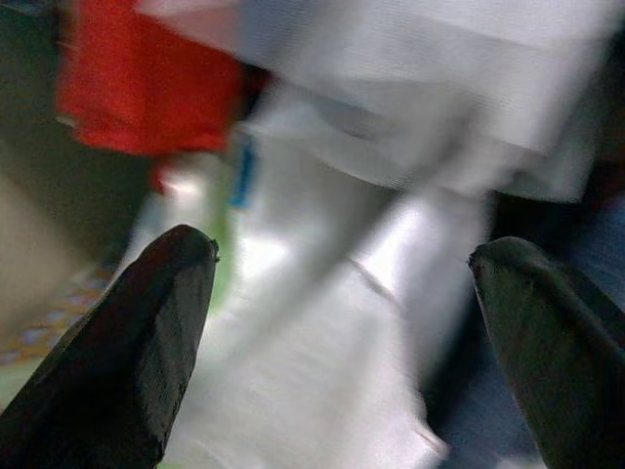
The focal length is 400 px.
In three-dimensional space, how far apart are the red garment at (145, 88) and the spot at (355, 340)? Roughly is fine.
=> 143mm
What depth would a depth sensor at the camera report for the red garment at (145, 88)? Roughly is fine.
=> 151mm
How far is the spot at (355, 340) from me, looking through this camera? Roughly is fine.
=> 192mm
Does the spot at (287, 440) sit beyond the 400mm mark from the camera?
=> No
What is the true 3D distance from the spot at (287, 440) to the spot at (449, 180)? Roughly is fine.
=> 161mm
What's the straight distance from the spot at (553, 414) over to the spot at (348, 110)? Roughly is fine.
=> 111mm
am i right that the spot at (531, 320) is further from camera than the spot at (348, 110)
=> No
